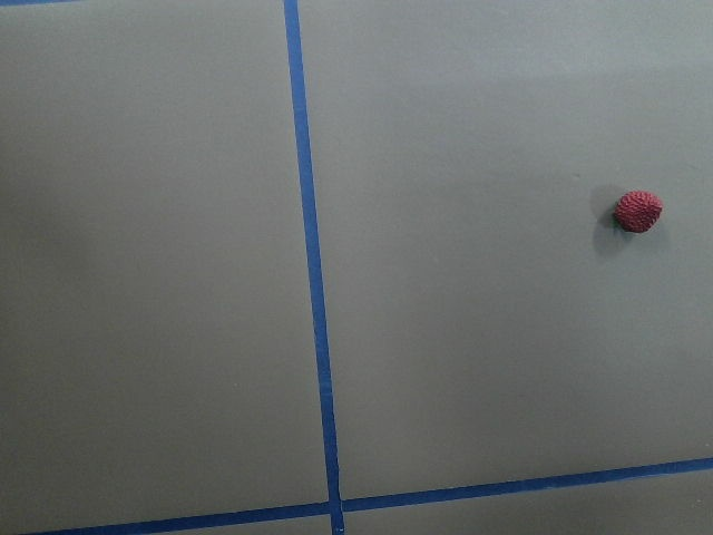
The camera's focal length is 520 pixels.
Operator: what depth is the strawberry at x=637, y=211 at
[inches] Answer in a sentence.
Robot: The camera sees the strawberry at x=637, y=211 at a depth of 14.7 in.
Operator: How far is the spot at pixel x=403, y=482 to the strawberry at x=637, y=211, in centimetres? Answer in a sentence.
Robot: The direct distance between the spot at pixel x=403, y=482 and the strawberry at x=637, y=211 works out to 26.4 cm.
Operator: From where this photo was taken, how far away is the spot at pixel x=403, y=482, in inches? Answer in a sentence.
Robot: The distance from the camera to the spot at pixel x=403, y=482 is 15.6 in.
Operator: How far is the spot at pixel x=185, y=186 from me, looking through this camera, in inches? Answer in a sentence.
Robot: From the lens, the spot at pixel x=185, y=186 is about 14.7 in away.
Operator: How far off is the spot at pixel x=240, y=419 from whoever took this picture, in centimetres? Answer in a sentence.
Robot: From the lens, the spot at pixel x=240, y=419 is about 38.5 cm away.
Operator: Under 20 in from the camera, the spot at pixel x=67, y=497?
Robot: yes
